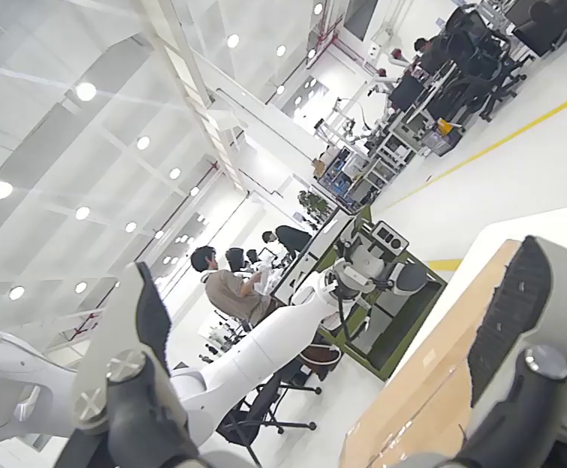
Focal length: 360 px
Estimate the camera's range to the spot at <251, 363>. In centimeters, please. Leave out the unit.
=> 60.5
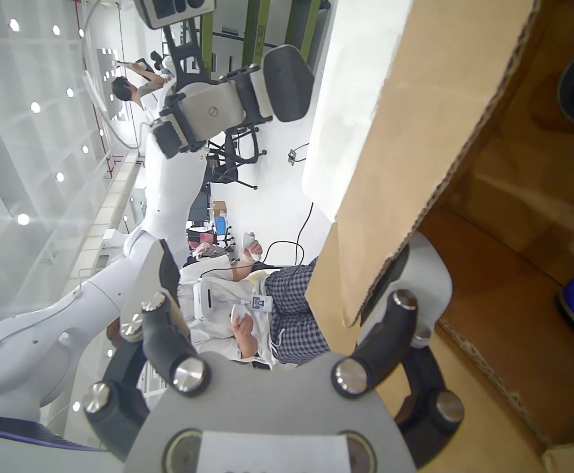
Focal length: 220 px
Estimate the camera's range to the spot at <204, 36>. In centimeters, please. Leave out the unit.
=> 114.6
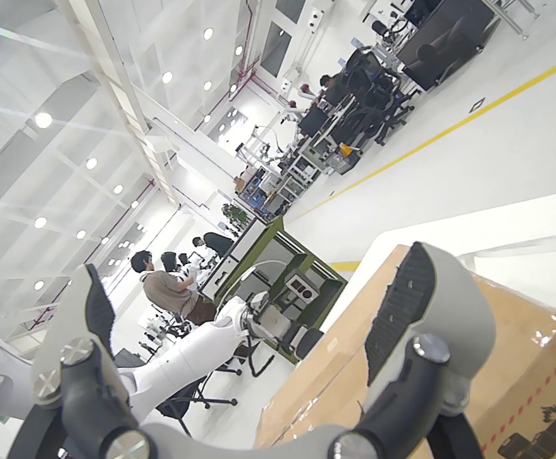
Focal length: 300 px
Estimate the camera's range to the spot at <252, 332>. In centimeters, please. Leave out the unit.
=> 53.7
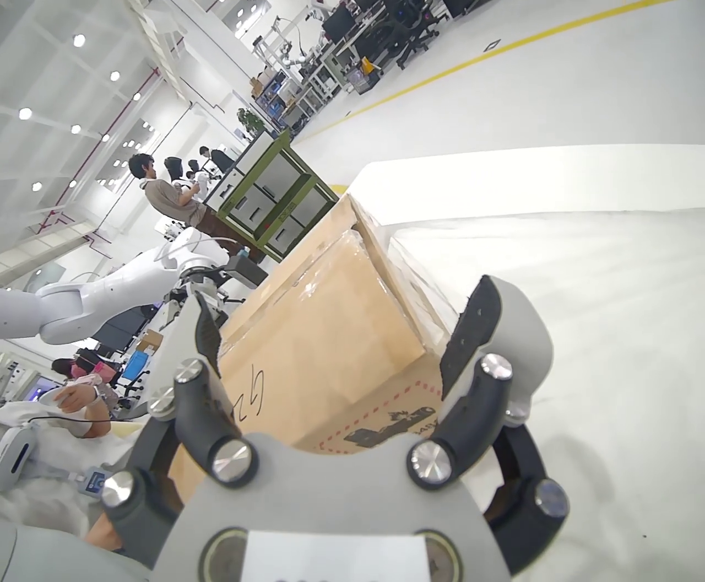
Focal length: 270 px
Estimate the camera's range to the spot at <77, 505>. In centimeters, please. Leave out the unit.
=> 61.0
